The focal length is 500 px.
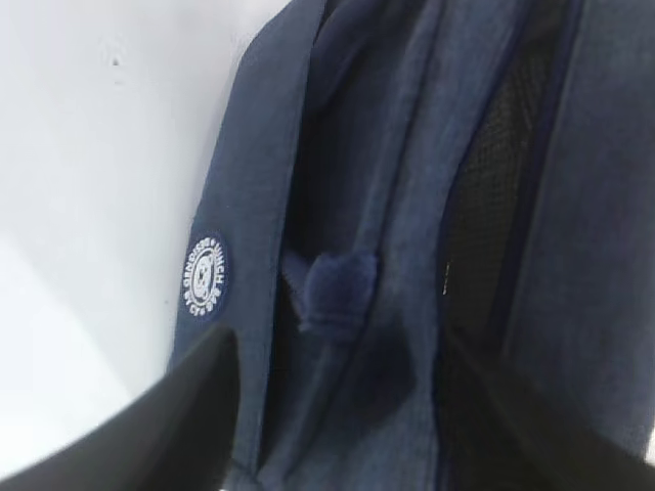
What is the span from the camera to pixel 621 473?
64 millimetres

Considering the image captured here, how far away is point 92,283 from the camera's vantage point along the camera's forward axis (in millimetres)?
257

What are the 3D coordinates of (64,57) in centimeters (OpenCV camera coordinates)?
(-14.0, -9.1, 27.1)

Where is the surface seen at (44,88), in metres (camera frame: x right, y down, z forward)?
(-0.147, -0.073, 0.264)

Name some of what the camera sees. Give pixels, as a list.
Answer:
- round white logo (205, 275)

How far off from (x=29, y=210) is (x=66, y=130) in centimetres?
4.6

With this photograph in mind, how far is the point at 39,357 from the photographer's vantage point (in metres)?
0.243

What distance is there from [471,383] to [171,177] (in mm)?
230

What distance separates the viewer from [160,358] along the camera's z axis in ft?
0.868

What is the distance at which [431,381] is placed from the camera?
10.9cm

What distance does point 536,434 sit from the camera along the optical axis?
7.4cm

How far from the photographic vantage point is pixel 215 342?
4.32 inches

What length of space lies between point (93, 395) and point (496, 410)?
0.226 m

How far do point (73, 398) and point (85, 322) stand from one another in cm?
3.6

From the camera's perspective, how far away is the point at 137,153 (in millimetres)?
278
